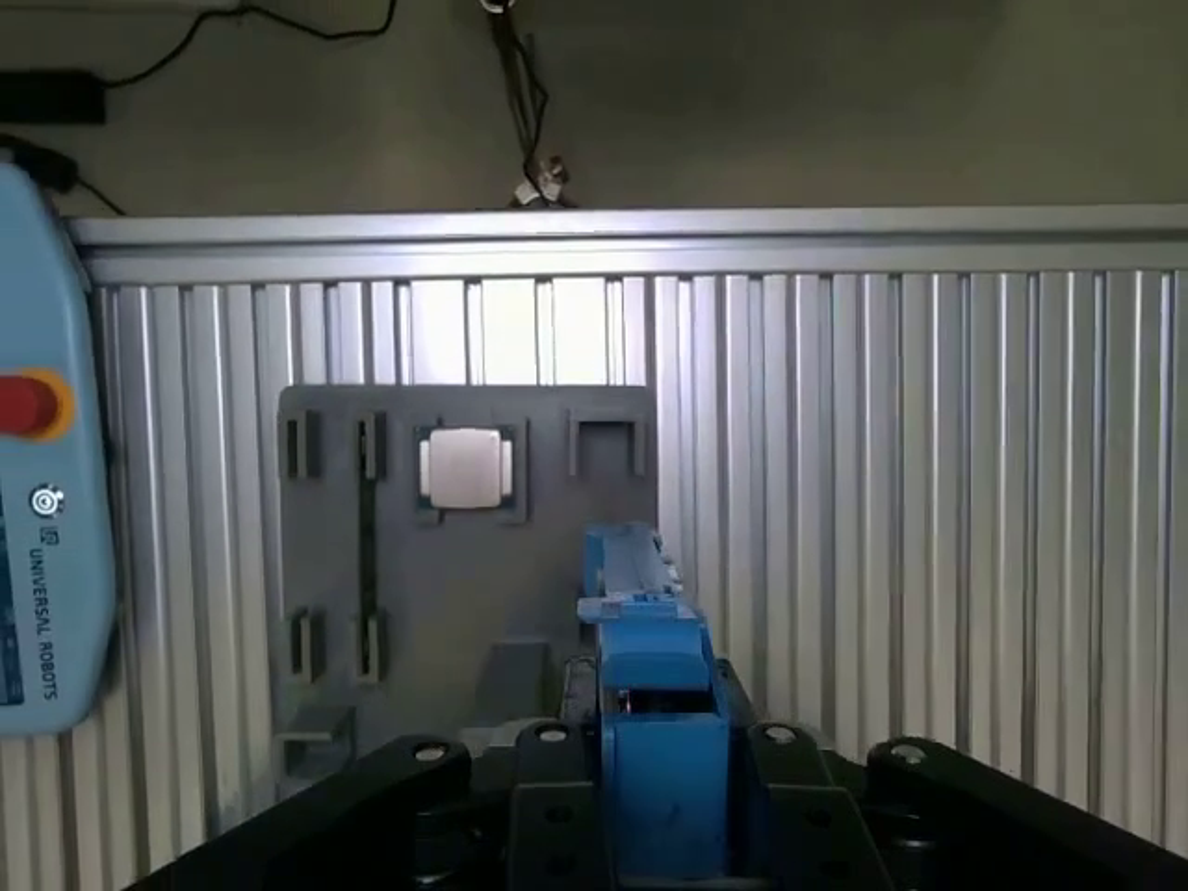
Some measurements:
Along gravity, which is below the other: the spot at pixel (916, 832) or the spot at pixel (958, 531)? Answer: the spot at pixel (958, 531)
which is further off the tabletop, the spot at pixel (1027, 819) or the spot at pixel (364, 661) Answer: the spot at pixel (1027, 819)
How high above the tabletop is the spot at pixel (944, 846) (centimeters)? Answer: approx. 31.9 centimetres
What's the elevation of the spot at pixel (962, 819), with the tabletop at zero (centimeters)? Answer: approx. 32.2 centimetres
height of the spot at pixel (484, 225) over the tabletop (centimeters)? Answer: approx. 0.0 centimetres
